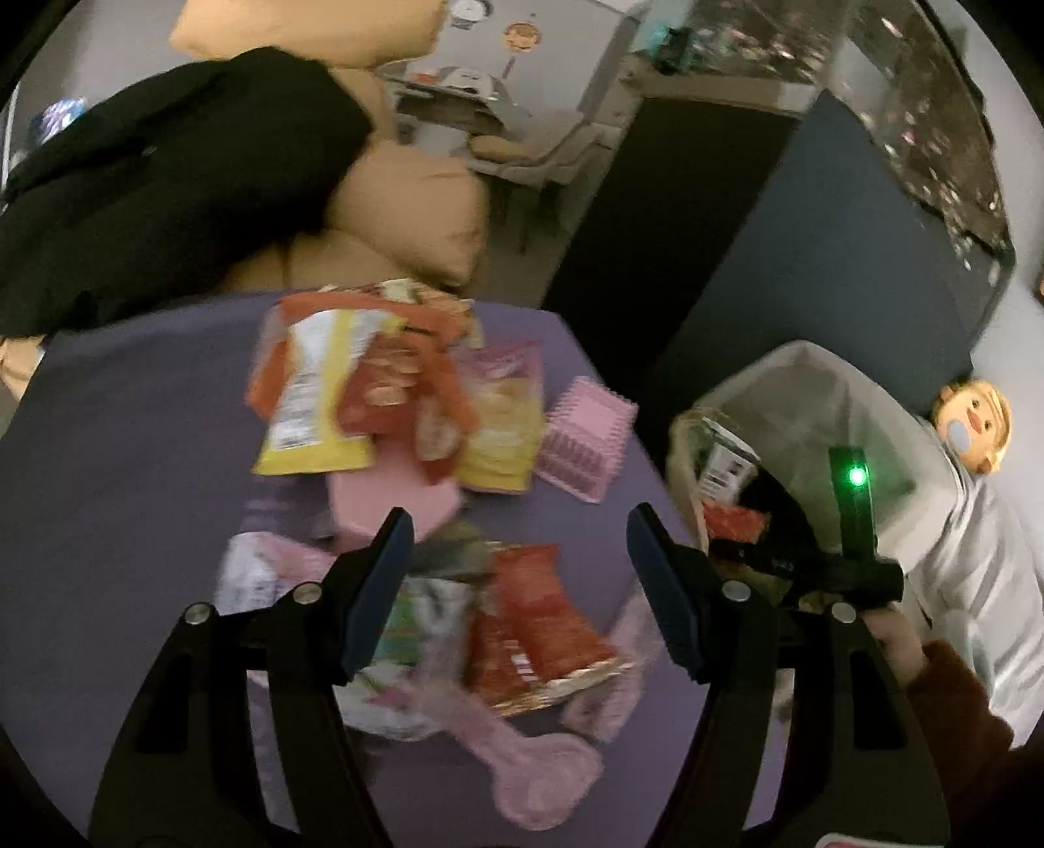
the red snack wrapper depth from viewpoint:
15.9 cm
the pink ribbed box camera depth:
24.5 cm
the pink ribbed box physical width:
5.4 cm
estimated depth of the bin:
32.5 cm
